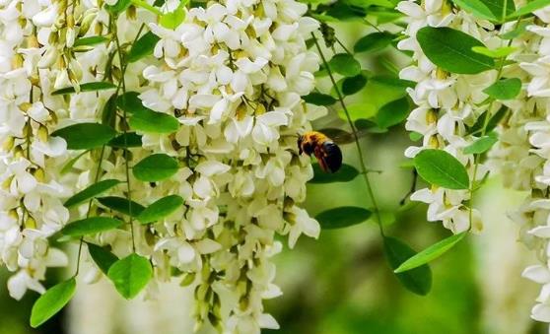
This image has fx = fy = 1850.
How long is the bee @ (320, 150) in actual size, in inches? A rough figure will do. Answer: approximately 1 inch
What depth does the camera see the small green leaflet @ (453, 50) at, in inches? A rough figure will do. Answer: approximately 30 inches
